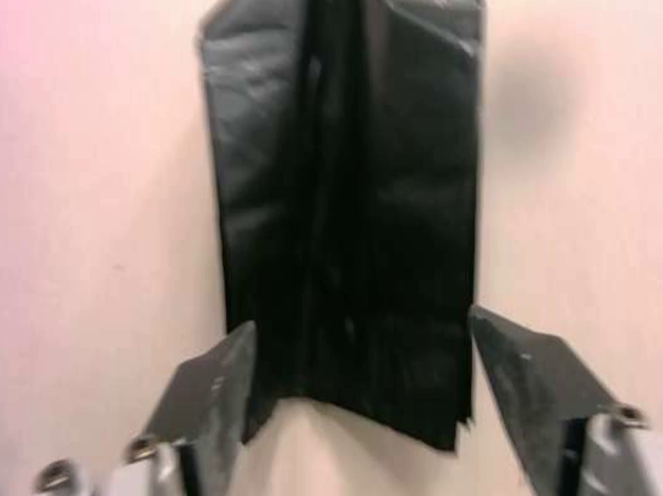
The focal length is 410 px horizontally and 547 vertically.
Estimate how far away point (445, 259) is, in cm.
34.7
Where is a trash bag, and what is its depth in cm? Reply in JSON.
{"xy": [342, 99], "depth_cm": 37.0}
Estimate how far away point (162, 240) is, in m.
0.508
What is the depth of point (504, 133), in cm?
40.3
